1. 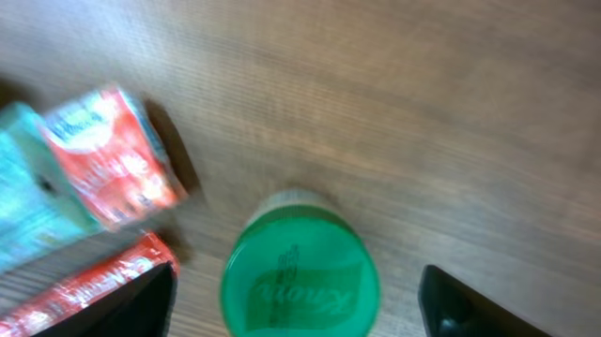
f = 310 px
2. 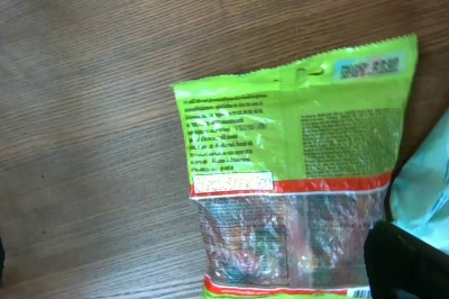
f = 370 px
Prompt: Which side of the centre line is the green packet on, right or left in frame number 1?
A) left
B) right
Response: A

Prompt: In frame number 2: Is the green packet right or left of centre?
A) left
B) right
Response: B

